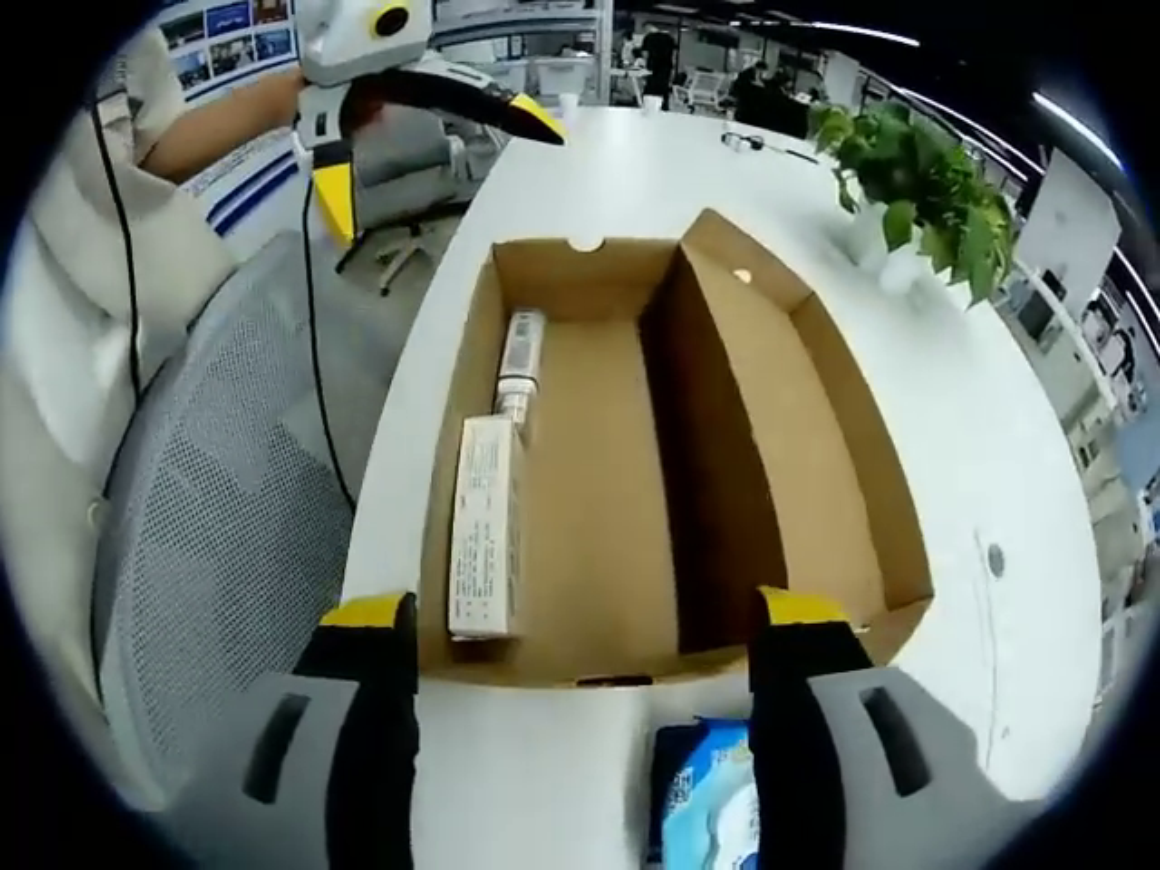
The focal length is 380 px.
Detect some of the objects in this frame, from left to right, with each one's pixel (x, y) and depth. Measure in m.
1. gray mesh chair: [412, 164]; 1.402 m
2. cardboard box: [486, 544]; 0.171 m
3. white bottle: [517, 390]; 0.266 m
4. cardboard box: [709, 434]; 0.223 m

